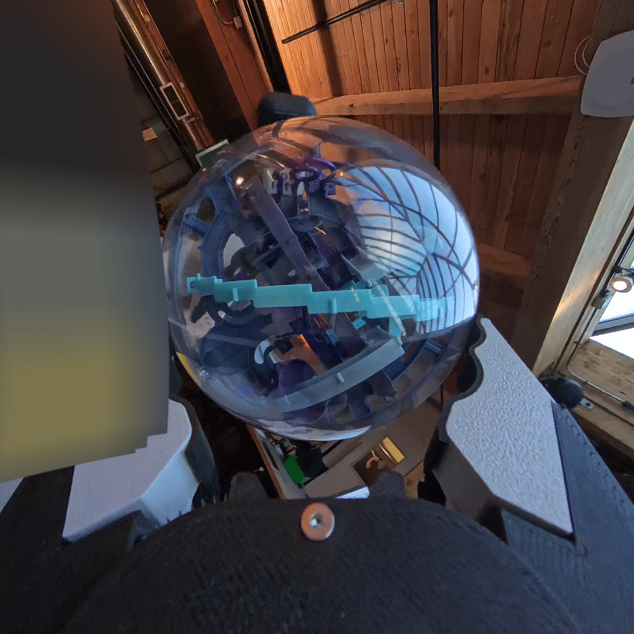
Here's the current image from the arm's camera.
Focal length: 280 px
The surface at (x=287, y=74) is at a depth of 381.8cm.
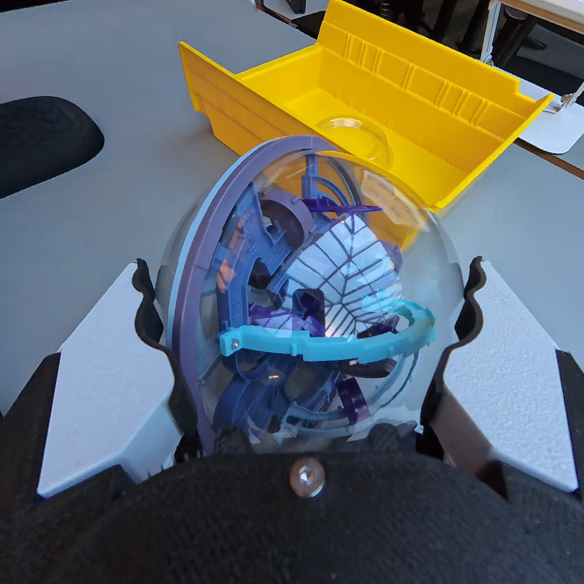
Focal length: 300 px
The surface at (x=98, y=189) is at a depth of 31.1cm.
